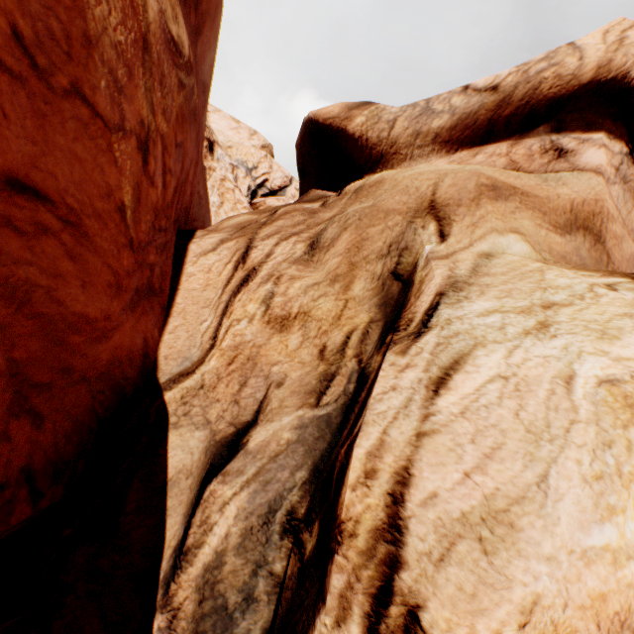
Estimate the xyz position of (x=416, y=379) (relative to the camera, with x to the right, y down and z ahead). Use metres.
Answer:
(0.85, 0.54, 2.70)

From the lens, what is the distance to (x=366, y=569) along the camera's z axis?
6.92ft

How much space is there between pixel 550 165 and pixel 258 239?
17.4 ft

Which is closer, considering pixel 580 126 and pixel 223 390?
pixel 223 390

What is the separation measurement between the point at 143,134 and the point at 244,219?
292 cm

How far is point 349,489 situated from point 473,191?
417cm

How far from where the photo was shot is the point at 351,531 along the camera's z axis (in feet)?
7.41

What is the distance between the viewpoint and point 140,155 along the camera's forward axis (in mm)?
3498

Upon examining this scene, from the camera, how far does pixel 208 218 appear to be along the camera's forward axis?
33.6 ft

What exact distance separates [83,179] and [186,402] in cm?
296

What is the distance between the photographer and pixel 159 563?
3.66 m

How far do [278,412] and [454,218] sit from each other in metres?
3.53

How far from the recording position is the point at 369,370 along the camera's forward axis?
3791mm

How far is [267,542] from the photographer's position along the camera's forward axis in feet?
11.2

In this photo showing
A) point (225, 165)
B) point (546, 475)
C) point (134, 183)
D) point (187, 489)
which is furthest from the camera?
point (225, 165)

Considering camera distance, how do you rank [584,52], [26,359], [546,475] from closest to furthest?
[546,475] < [26,359] < [584,52]

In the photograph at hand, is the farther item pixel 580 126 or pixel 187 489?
pixel 580 126

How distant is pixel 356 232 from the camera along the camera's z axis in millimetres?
4672

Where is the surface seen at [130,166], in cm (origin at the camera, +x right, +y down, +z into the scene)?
(-197, -159, 335)

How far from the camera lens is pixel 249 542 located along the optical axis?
337 cm

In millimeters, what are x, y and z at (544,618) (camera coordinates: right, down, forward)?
(1242, 1649, 1732)

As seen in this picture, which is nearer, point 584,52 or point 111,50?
point 111,50

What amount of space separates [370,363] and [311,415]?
1.02m
